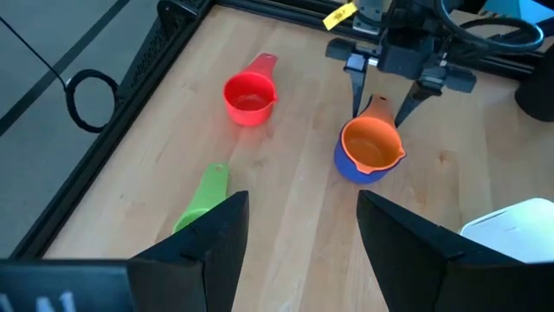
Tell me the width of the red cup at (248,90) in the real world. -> about 7.5 centimetres
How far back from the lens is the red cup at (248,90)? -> about 43.6 centimetres
